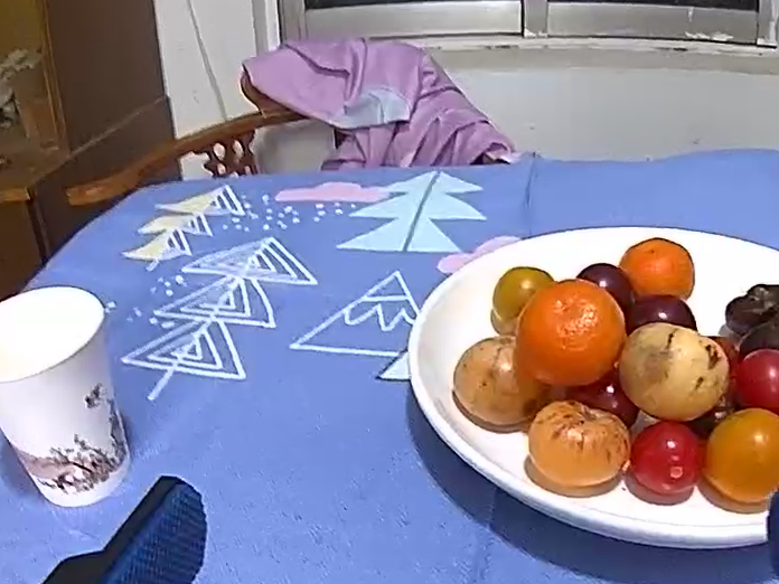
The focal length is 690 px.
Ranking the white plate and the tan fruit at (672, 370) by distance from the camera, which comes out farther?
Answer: The white plate, it's more distant.
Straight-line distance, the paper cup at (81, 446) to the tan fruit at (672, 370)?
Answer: About 255 mm.
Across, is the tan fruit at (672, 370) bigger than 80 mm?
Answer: no
